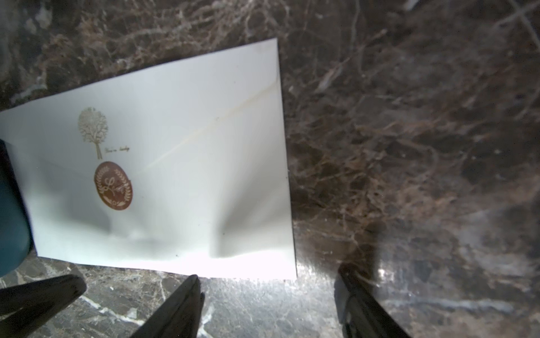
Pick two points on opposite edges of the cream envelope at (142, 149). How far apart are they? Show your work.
Physical size ≈ 11.7 cm
Opposite edges: (136, 71), (153, 269)
Size in the image = sqrt((153 - 136)^2 + (269 - 71)^2) = 199 px
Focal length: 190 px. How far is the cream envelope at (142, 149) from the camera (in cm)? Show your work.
Distance = focal length * physical size / size in the image = 190 * 11.7 / 199 = 11.2 cm
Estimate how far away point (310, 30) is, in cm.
7.9
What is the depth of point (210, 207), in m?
0.109
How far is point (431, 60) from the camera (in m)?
0.071
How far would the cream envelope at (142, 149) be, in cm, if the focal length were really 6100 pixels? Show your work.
Distance = focal length * physical size / size in the image = 6100 * 11.7 / 199 = 358.6 cm
